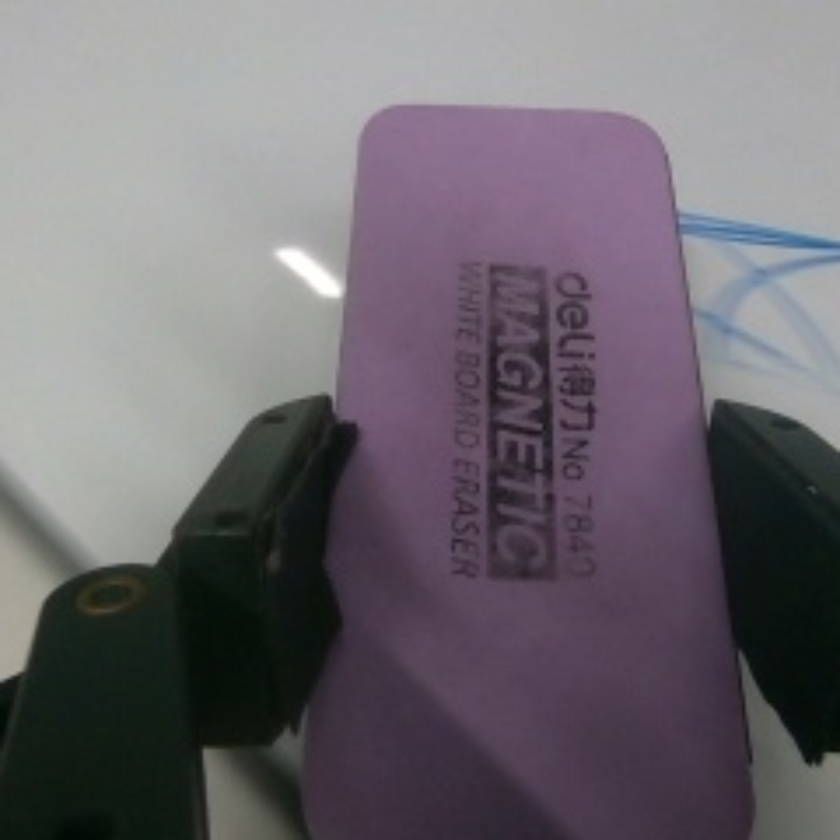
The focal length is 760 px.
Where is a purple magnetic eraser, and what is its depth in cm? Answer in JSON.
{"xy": [530, 708], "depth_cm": 7.8}
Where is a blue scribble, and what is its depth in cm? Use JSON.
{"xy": [736, 236], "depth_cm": 15.2}
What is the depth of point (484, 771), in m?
0.076
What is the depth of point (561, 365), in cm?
9.3
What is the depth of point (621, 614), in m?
0.082
